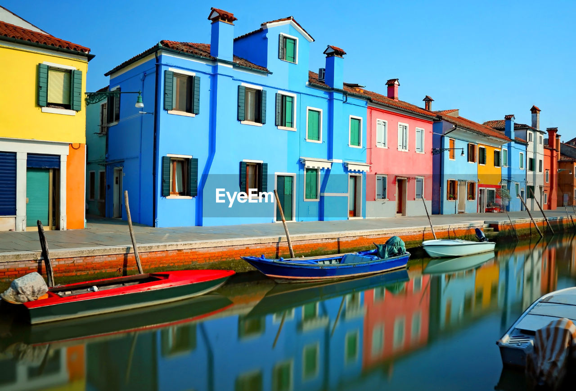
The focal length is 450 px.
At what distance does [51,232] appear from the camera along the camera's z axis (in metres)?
12.3

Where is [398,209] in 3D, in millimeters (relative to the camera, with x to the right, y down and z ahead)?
(5736, 727, 23547)

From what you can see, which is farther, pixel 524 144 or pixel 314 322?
pixel 524 144

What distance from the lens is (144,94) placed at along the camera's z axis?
15.1 meters

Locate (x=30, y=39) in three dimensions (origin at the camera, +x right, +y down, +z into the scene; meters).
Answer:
(-7.05, -4.27, 12.36)

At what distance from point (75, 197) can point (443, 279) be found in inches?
445

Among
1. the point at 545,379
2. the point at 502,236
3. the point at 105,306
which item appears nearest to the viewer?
the point at 545,379

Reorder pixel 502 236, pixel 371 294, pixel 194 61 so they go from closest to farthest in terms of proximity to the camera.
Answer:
1. pixel 371 294
2. pixel 194 61
3. pixel 502 236

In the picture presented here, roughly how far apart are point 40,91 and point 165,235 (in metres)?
5.36

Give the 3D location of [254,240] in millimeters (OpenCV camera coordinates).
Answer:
(-902, 1183, 11992)

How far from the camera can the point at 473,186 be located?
2952 centimetres

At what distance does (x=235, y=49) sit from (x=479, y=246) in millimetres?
12796

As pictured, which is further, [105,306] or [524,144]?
[524,144]

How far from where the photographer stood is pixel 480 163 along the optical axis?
30094 millimetres

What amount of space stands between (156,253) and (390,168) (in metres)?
14.7

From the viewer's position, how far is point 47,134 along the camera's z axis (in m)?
12.8

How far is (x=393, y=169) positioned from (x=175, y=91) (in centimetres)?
1207

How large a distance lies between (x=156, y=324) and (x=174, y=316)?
0.52 metres

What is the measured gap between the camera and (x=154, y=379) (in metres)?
6.14

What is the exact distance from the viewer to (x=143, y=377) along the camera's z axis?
20.4 ft

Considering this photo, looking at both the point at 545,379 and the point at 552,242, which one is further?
the point at 552,242

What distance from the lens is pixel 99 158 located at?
61.6 feet

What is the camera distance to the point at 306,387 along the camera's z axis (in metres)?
6.15
